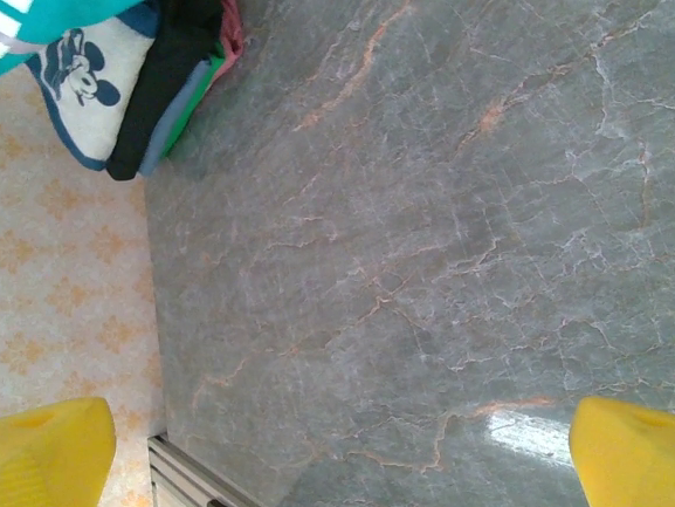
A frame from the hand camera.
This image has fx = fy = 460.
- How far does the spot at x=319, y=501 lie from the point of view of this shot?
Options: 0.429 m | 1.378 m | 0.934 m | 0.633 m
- 0.429 m
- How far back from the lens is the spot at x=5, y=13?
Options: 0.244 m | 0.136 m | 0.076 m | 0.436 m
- 0.244 m
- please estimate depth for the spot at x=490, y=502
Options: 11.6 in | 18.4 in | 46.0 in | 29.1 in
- 11.6 in
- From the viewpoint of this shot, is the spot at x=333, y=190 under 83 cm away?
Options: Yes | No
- Yes
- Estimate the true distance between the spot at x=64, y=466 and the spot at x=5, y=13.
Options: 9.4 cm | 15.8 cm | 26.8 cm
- 26.8 cm
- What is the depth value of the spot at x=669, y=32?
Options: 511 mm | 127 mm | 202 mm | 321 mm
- 202 mm
